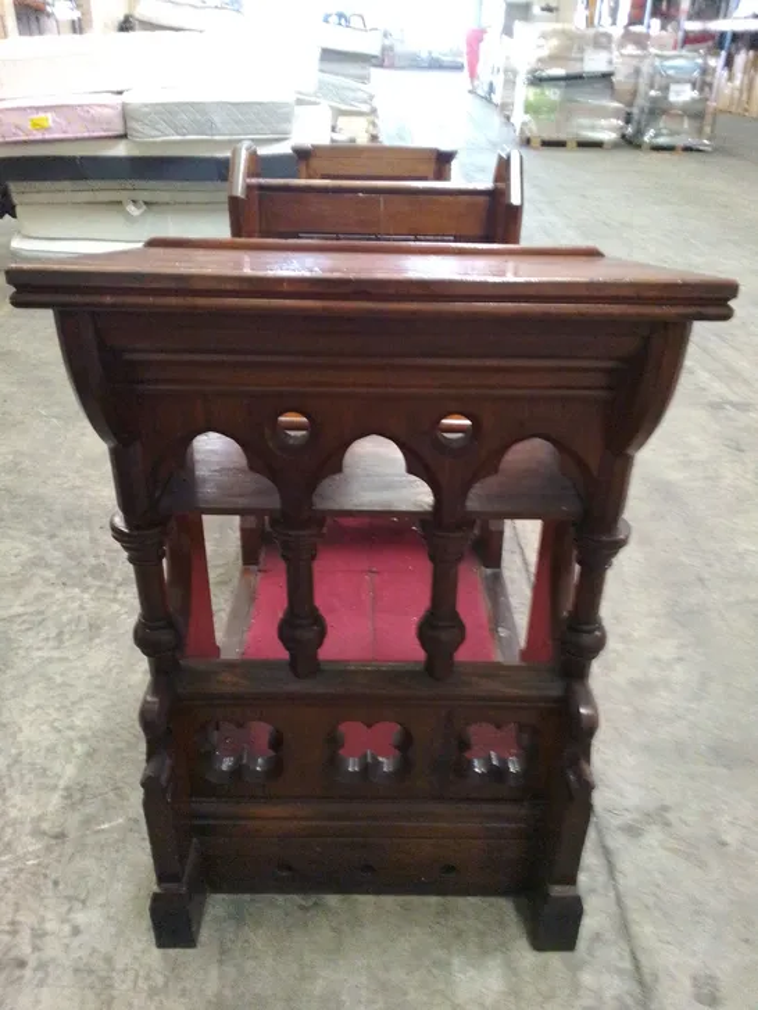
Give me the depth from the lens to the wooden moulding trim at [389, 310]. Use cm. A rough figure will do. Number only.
130
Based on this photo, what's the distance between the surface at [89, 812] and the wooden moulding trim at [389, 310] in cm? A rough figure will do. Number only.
95
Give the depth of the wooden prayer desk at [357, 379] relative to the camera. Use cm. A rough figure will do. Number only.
139
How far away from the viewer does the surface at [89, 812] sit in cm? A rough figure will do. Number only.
188
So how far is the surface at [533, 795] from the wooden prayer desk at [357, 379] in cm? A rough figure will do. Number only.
60
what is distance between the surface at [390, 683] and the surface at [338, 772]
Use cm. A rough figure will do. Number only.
15
